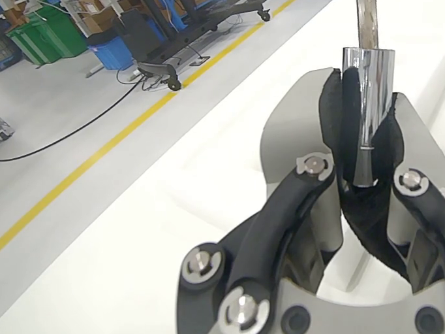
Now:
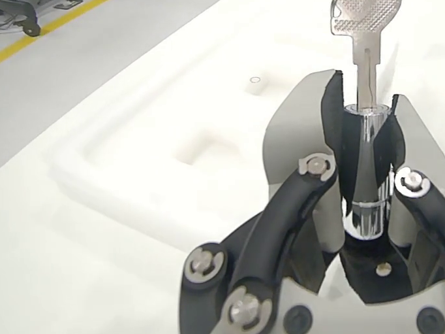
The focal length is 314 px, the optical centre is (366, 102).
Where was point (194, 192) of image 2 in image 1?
[260, 194]
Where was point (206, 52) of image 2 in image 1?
[279, 76]
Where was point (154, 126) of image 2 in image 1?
[236, 142]
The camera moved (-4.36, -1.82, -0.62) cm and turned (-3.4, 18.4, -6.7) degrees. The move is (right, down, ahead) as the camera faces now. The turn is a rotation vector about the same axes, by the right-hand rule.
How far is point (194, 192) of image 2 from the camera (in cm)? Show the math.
Match in image 1: (260, 194)
Lens distortion: small
With the camera's turn undone = (260, 194) rotated by (3.4, -18.4, 6.7) degrees = (120, 168)
Parallax in x = 120 - 194 = -74 px
Pixels from centre = 120 - 366 = -246 px
Depth = (focal length × move right - pixels from centre × move ahead) / parallax = (314 × (-4.36) - (-246) × (-0.62)) / (-74) = (-1369.04 - 152.52) / (-74) = -1521.56 / (-74) = 20.6 cm
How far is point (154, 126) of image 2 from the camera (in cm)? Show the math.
Match in image 1: (236, 142)
Lens distortion: too large to triangulate
Depth ≈ 25.6 cm
